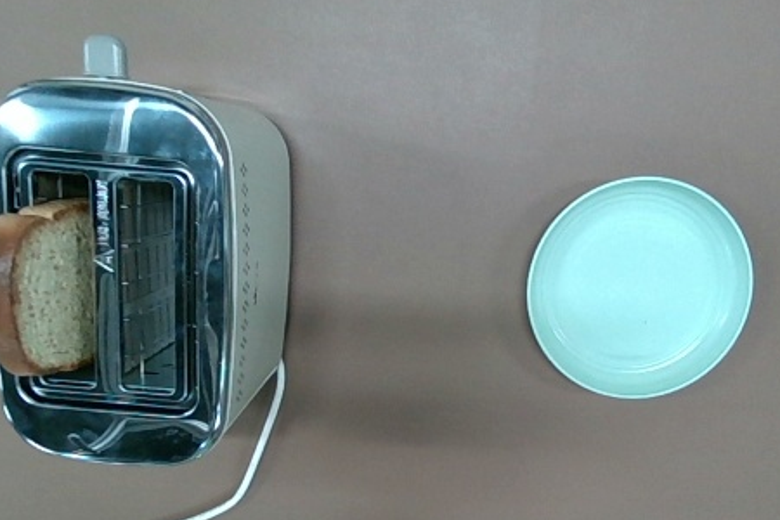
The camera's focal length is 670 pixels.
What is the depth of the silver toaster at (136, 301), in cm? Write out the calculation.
True span ≈ 24.6 cm
Opposite edges: (136, 82), (136, 461)
Span in pixels = 461 − 82 = 379 px
Distance = focal length × true span / span in pixels = 670 × 24.6 / 379 = 43.5 cm
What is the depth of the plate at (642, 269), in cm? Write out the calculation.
True span ≈ 19.9 cm
Opposite edges: (527, 287), (751, 287)
Span in pixels = 751 − 527 = 224 px
Distance = focal length × true span / span in pixels = 670 × 19.9 / 224 = 59.5 cm
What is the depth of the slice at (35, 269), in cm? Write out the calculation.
True span ≈ 10.2 cm
Opposite edges: (34, 207), (39, 375)
Span in pixels = √((39 − 34)² + (375 − 207)²) = 168 px
Distance = focal length × true span / span in pixels = 670 × 10.2 / 168 = 40.7 cm
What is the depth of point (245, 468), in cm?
65.0
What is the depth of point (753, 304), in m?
0.615
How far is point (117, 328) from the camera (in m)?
0.434
